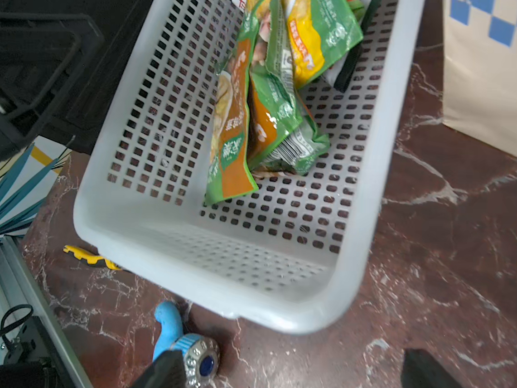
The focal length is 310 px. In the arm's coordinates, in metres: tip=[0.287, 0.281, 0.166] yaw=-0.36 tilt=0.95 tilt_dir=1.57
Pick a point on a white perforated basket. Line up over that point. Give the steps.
White perforated basket: pixel (269, 241)
Where the gripper would land: (386, 345)
Gap right in the picture ≈ -0.095 m
Gap up in the picture ≈ 0.081 m
Picture right, in the arm's axes = (cos(yaw), sin(yaw)) = (cos(-0.36), sin(-0.36)) = (0.936, -0.352)
Picture up, in the arm's axes = (-sin(yaw), cos(yaw)) = (0.352, 0.936)
Move = gap right × picture right + gap up × picture up = -0.095 × (0.936, -0.352) + 0.081 × (0.352, 0.936) = (-0.060, 0.109) m
New position = tip + move = (0.287, 0.281) + (-0.060, 0.109) = (0.227, 0.390) m
Distance to move = √((-0.060)² + 0.109²) = 0.124 m
Lined up before the move (within 0.02 m)? 0.124 ≥ 0.02, so no
